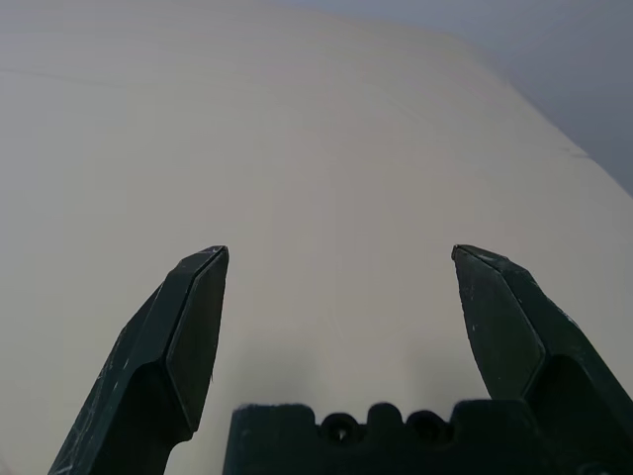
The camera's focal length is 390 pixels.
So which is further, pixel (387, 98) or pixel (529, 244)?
Pixel (387, 98)
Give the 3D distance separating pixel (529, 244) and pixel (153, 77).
360mm
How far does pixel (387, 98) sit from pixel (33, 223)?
350mm
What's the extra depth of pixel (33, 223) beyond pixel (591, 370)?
153mm
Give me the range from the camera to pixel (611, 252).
288mm
